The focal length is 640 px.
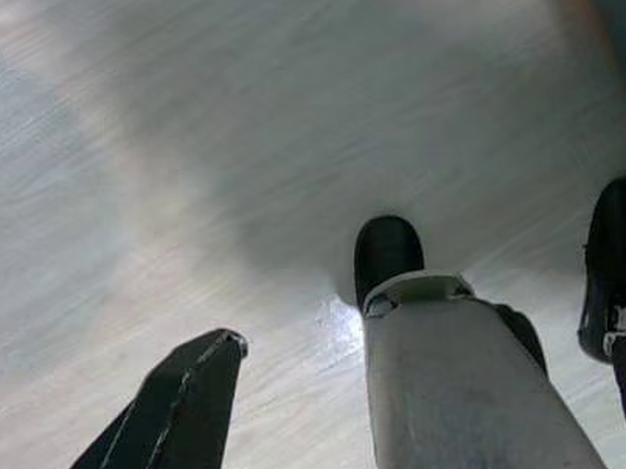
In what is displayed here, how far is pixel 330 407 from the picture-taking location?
25.43 inches

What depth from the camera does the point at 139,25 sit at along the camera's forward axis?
2.017ft

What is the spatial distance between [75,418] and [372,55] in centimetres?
46.4

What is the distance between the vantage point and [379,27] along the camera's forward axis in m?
0.602

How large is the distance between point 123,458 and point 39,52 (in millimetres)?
622

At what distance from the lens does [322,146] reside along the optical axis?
60.9cm

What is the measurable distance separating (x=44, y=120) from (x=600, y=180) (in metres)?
0.543

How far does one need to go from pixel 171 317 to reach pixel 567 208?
41.0cm

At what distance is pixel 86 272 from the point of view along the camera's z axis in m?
0.635

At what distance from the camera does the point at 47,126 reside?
621 millimetres

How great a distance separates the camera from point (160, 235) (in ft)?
2.057

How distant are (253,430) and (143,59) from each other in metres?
0.380

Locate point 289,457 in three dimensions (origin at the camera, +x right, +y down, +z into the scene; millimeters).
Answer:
(-23, 231, 654)

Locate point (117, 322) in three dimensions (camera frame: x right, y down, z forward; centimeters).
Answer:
(-19.0, 8.6, 64.0)

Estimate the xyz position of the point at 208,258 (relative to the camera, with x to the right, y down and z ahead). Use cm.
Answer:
(-10.0, 2.4, 62.8)

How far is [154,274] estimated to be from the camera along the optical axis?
24.88 inches

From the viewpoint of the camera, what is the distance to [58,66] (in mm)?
621

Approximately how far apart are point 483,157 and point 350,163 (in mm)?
132
